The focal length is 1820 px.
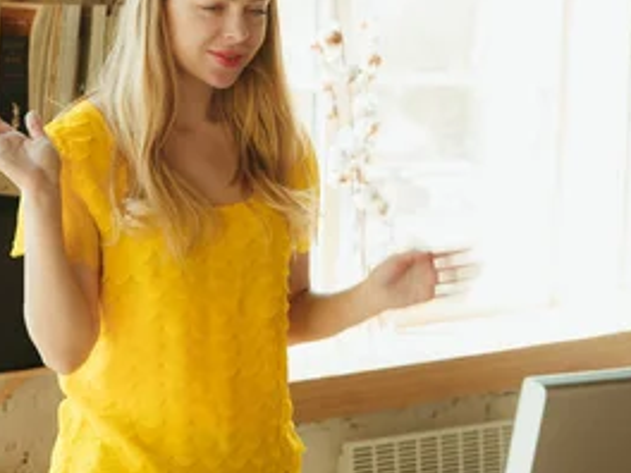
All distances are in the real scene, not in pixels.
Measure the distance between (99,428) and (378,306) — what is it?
0.42m

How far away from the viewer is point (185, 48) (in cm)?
236

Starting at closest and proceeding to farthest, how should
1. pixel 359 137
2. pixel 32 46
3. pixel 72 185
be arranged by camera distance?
1. pixel 72 185
2. pixel 32 46
3. pixel 359 137

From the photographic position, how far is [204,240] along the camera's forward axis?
233 centimetres

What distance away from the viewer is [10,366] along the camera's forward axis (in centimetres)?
333

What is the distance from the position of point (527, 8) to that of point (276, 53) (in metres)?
2.55

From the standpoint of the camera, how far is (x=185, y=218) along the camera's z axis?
90.5 inches

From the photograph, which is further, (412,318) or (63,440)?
(412,318)

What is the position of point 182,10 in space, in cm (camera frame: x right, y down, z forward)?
(-17, -29, 235)

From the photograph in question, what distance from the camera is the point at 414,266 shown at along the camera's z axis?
8.04ft

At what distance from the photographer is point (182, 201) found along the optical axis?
231 cm

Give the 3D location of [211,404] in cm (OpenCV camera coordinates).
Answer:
(-13, 22, 234)

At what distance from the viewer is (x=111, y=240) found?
7.58 ft

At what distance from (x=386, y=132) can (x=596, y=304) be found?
0.83 metres

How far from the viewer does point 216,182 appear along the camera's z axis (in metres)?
2.42

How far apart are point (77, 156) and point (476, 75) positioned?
2.65 meters

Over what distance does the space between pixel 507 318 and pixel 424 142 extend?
1.88 ft

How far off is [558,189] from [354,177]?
94cm

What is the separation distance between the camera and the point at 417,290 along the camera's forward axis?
244 centimetres

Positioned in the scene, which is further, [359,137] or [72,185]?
[359,137]

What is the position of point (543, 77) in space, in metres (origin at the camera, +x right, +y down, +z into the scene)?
(0.62, -0.43, 4.98)

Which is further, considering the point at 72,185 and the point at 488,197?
the point at 488,197

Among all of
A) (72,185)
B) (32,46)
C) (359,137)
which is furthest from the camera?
(359,137)
